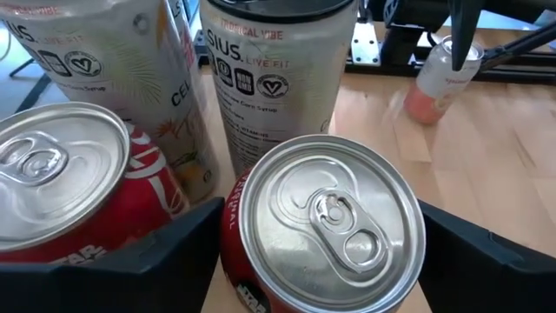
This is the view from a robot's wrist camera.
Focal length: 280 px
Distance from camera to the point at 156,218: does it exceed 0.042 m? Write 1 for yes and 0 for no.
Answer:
1
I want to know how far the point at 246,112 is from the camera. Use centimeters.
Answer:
The camera is 10.8 cm from the point at 246,112.
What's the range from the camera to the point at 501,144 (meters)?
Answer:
The point at 501,144 sits about 0.438 m away.
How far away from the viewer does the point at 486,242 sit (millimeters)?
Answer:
I'd estimate 68 mm.
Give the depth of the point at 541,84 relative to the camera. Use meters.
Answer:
The camera is 0.520 m from the point at 541,84.
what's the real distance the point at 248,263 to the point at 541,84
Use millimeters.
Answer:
Looks like 688 mm.
